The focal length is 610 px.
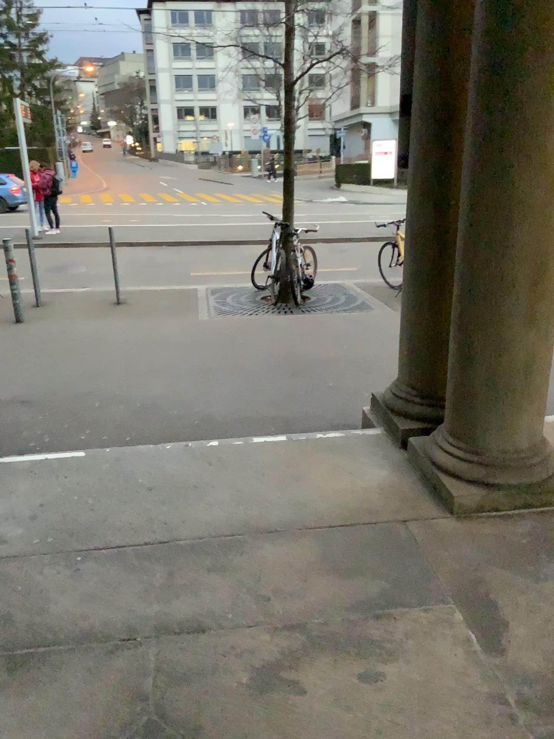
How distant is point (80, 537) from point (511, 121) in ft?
7.54

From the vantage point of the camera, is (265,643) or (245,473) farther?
(245,473)

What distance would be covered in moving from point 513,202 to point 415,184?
2.57 ft

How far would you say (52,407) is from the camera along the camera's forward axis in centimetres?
430

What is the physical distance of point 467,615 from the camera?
2.00 m

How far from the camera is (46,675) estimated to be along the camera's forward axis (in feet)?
5.90

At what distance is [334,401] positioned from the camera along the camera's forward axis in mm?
4434

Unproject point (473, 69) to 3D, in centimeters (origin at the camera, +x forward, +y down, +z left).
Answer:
(229, -109, -74)

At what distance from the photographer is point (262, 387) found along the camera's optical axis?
465 centimetres

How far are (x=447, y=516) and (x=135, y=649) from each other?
136cm

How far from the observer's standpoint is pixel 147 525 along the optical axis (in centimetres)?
255

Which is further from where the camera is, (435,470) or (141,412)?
(141,412)

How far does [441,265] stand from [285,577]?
175 cm

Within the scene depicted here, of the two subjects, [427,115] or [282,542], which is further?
[427,115]

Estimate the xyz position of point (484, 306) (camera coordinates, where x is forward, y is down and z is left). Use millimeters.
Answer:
(2479, -224, -846)

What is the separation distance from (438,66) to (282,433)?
2.27 meters

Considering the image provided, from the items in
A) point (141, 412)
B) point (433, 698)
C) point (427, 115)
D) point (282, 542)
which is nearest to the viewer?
point (433, 698)

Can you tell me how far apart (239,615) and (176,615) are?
0.69 feet

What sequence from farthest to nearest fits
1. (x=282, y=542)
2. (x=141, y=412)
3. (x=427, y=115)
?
(x=141, y=412) → (x=427, y=115) → (x=282, y=542)

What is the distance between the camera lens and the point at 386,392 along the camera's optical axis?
3.37 meters

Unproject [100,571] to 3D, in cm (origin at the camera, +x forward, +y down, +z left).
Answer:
(225, 77, 64)

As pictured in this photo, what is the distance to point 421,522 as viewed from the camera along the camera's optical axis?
2.54 metres

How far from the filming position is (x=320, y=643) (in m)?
1.90
